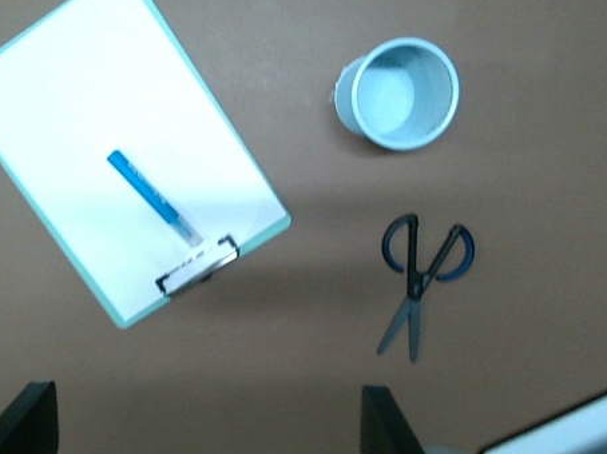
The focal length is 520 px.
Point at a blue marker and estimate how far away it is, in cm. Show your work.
Location: (118, 160)
Edge pixels: (111, 153), (197, 244)
Size in the image = √((197 − 111)² + (244 − 153)²) = 125 px
Real size ≈ 12.9 cm
Depth = focal length × real size / size in the image = 520 × 12.9 / 125 = 53.7 cm
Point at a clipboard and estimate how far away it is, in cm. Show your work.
Location: (98, 80)
Edge pixels: (36, 23), (205, 277)
Size in the image = √((205 − 36)² + (277 − 23)²) = 305 px
Real size ≈ 30.9 cm
Depth = focal length × real size / size in the image = 520 × 30.9 / 305 = 52.7 cm
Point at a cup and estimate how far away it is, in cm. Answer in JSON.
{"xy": [397, 91], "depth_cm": 51.5}
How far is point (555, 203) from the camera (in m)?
0.54
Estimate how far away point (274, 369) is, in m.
0.57
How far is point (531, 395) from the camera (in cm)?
57.6
